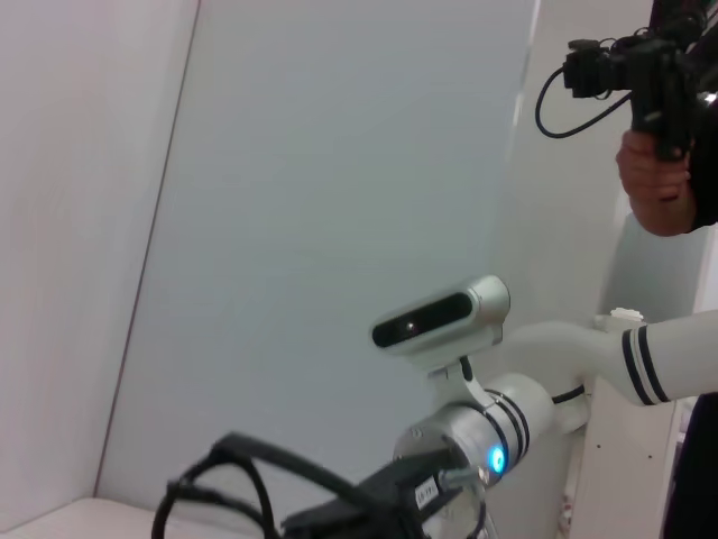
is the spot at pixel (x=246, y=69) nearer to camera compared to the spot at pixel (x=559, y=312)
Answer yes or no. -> yes
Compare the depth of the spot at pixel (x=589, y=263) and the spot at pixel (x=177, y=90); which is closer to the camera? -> the spot at pixel (x=177, y=90)
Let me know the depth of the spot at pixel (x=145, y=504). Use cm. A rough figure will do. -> 78 centimeters
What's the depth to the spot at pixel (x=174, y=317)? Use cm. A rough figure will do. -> 78 centimeters
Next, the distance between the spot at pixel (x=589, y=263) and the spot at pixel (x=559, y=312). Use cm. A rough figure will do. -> 17 centimeters
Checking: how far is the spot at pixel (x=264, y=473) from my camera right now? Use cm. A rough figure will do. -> 76 centimeters
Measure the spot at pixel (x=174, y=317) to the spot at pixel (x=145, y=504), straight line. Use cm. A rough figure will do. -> 21 centimeters
